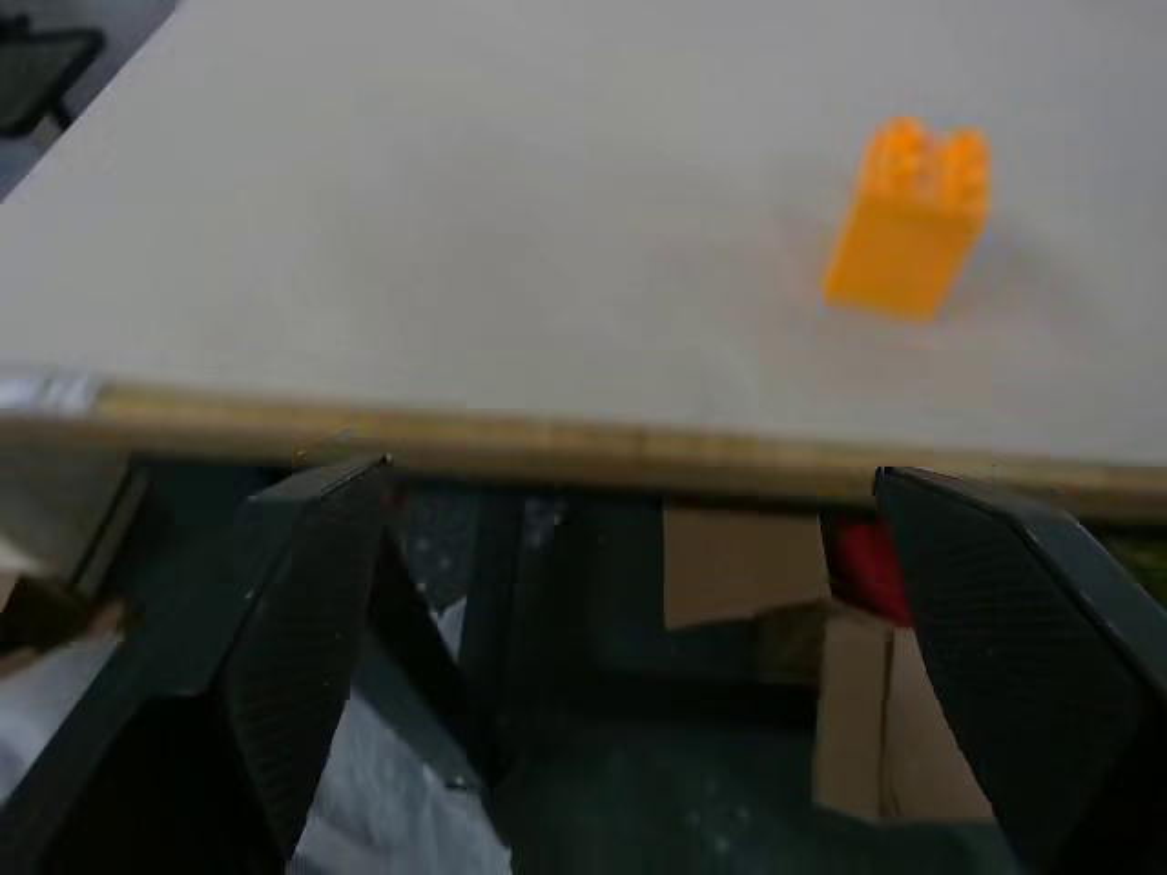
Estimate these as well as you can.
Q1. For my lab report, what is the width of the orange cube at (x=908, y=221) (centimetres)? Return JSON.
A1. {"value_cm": 3.3}

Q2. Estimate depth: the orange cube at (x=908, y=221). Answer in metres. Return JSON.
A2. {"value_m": 0.183}

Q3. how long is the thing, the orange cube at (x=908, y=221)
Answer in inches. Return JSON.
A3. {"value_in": 1.9}

